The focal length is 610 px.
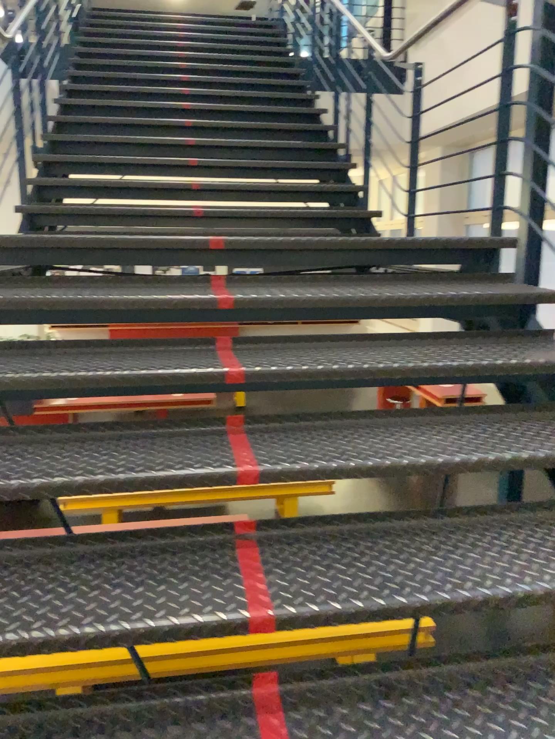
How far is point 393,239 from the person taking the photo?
2.47 metres

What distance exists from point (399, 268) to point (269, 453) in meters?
1.12

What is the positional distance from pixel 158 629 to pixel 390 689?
47 cm

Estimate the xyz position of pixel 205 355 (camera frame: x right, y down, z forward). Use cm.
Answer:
(-21, -2, 180)

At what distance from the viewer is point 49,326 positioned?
1.82 meters

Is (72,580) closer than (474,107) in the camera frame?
Yes

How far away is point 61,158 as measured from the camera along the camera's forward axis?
4.19 m

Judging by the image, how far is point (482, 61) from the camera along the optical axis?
8.50 feet

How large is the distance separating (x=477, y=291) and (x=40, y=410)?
151 centimetres

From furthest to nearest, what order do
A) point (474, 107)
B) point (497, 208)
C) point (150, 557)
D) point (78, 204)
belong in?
1. point (78, 204)
2. point (474, 107)
3. point (497, 208)
4. point (150, 557)

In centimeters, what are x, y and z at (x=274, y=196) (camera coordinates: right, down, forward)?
(-1, -108, 403)

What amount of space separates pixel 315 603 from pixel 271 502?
0.35 meters

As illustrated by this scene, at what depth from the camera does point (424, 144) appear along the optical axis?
127 inches

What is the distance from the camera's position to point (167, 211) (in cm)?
370

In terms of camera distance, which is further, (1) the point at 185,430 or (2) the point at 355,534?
(1) the point at 185,430

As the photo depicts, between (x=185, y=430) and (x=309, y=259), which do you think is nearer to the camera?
(x=185, y=430)

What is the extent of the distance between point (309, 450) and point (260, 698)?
0.57 meters

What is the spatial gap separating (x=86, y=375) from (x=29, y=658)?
729mm

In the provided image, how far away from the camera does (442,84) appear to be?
117 inches

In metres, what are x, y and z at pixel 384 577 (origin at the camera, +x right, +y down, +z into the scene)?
(0.22, 0.45, 1.27)

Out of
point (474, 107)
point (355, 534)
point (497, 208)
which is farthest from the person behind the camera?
point (474, 107)

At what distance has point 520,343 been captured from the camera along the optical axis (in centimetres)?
188

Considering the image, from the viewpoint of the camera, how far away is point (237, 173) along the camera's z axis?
4250 millimetres
